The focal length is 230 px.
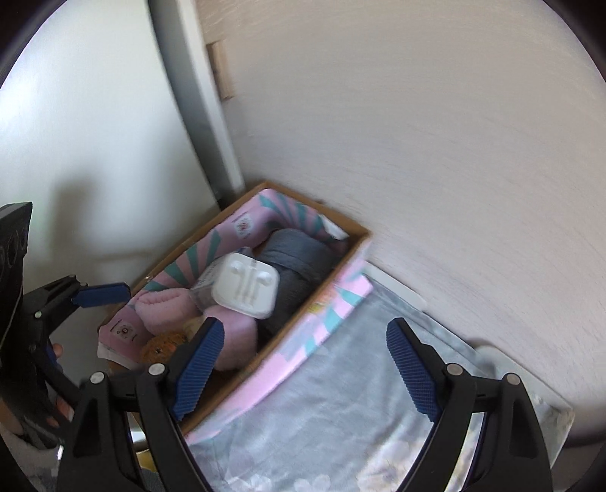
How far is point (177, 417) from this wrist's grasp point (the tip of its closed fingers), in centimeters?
8.8

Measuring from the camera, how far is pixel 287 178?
0.918 ft

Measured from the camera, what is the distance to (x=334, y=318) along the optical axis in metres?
0.259

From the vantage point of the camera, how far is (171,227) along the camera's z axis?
266 millimetres

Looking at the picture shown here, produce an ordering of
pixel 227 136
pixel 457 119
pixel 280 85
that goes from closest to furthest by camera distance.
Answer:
1. pixel 457 119
2. pixel 280 85
3. pixel 227 136

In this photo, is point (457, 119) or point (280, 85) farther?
point (280, 85)

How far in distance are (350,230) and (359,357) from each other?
156mm

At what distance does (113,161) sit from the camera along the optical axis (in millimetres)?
165

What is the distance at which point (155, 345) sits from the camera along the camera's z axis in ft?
0.681

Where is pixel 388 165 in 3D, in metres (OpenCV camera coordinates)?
(0.072, -0.075, 0.177)

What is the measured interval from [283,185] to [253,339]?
0.194 m

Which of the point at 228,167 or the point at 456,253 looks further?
the point at 228,167

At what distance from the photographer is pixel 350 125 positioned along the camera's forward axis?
0.565 feet

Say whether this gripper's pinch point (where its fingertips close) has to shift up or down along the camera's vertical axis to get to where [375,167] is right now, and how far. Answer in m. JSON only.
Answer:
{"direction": "up", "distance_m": 0.112}

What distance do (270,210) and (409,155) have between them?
0.208 meters

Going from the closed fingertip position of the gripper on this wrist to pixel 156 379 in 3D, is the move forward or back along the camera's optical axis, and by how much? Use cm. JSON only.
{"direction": "back", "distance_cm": 7.1}

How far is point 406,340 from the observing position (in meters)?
0.085

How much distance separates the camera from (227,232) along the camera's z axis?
0.933 feet

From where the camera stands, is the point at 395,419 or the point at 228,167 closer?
the point at 395,419

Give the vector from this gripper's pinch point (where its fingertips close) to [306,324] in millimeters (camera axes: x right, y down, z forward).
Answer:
(3, 28, 78)

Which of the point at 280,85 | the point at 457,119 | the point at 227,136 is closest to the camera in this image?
the point at 457,119

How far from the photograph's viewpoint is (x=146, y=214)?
0.752 feet

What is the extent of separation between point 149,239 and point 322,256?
21.7 centimetres

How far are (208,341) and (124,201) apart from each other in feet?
0.704

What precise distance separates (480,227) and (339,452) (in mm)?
271

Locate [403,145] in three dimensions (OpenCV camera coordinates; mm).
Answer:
(78, -84, 154)

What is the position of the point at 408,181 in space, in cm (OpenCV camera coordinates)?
(8.8, -6.1, 17.4)
